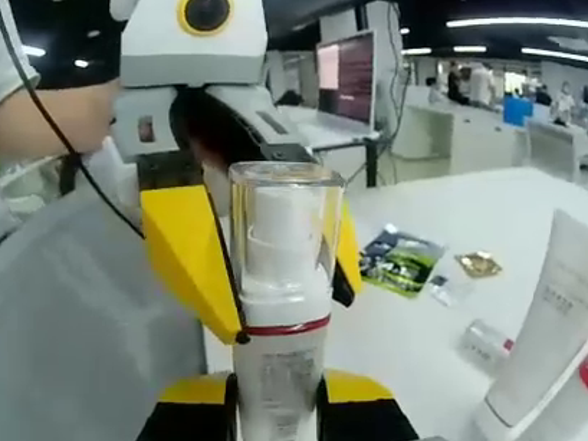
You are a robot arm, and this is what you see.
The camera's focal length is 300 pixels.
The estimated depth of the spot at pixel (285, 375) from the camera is 8.2 cm.
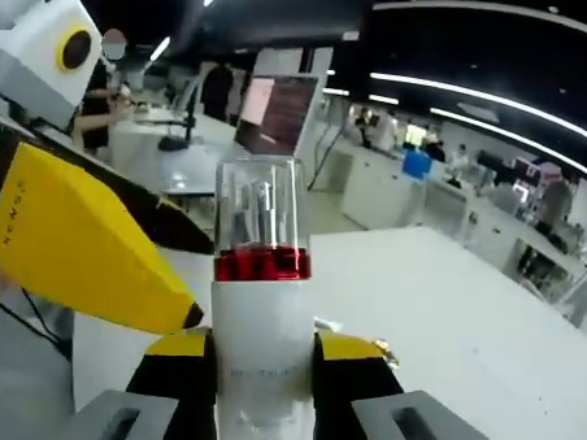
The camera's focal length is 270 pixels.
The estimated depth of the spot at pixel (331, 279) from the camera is 55.0 cm.
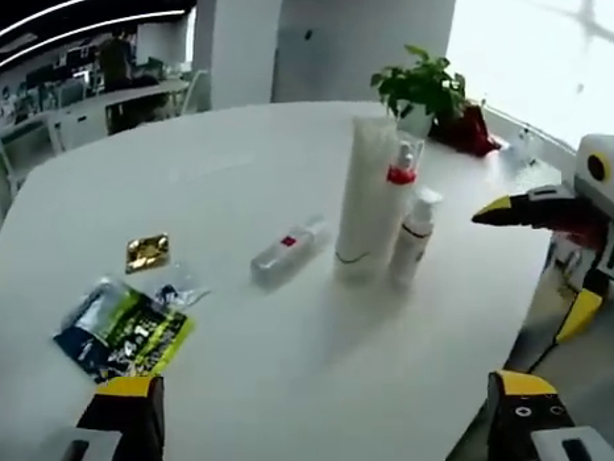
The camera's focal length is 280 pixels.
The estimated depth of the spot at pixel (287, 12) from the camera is 290.5 cm.
